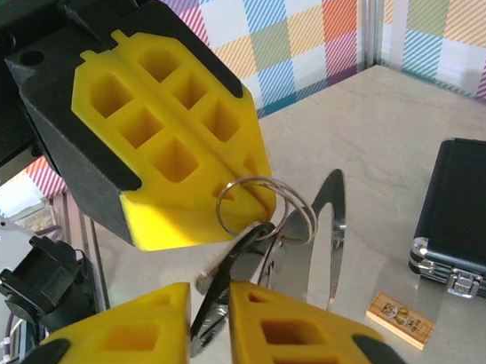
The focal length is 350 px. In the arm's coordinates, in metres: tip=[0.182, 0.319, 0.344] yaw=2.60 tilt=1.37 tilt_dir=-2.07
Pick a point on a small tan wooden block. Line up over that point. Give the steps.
Small tan wooden block: pixel (403, 318)
Going straight down, the gripper lands at: (209, 301)
Error right in the image ~ 0.141 m
Error up in the image ~ 0.142 m (measured parallel to the ground, though from here the point appears below the landing spot)
Image right, in the arm's axes = (cos(yaw), sin(yaw)) = (cos(2.60), sin(2.60)) = (-0.857, 0.516)
Image up, in the arm's axes = (-sin(yaw), cos(yaw)) = (-0.516, -0.857)
Move = error right * image right + error up * image up = 0.141 * (-0.857, 0.516) + 0.142 * (-0.516, -0.857) = (-0.194, -0.049) m
New position = tip + move = (0.182, 0.319) + (-0.194, -0.049) = (-0.012, 0.270) m
Length of the move = sqrt((-0.194)**2 + (-0.049)**2) = 0.200 m
Lined up already (within 0.02 m)? 0.200 >= 0.02, so no
